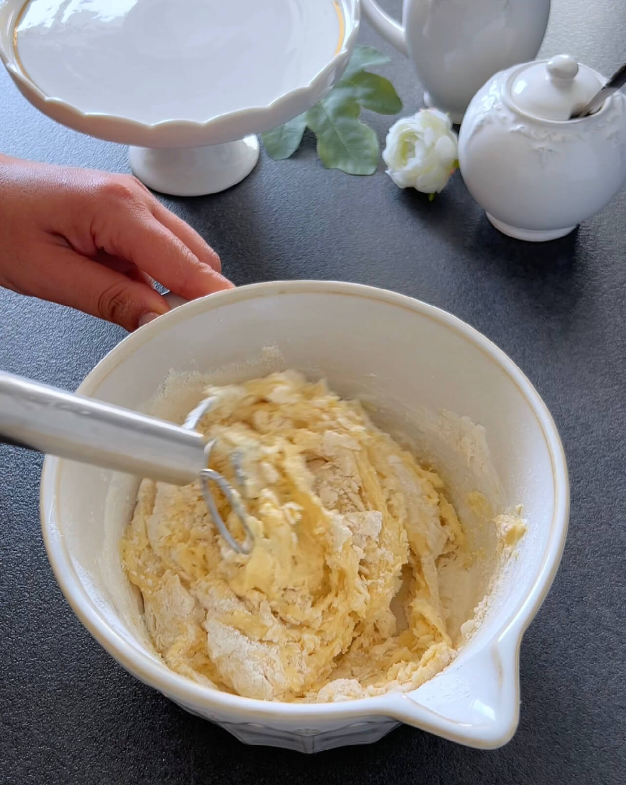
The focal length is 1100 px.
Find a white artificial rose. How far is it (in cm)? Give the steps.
Location: (421, 151)
Edges: (414, 187), (430, 109)
Apparent size = sqrt((430 - 414)**2 + (187 - 109)**2) = 80 px
True size ~ 4.7 cm
Depth = focal length * true size / apparent size = 1100 * 4.7 / 80 = 64.6 cm
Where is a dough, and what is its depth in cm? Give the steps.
Location: (301, 556)
Edges: (145, 480), (442, 666)
Apparent size = sqrt((442 - 145)**2 + (666 - 480)**2) = 350 px
True size ~ 15.2 cm
Depth = focal length * true size / apparent size = 1100 * 15.2 / 350 = 47.8 cm
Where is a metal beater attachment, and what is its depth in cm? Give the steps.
Location: (221, 484)
Edges: (197, 405), (243, 552)
Apparent size = sqrt((243 - 197)**2 + (552 - 405)**2) = 154 px
True size ~ 6.5 cm
Depth = focal length * true size / apparent size = 1100 * 6.5 / 154 = 46.4 cm
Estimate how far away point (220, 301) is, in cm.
48.4
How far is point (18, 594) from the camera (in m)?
0.51
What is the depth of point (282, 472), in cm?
48.8
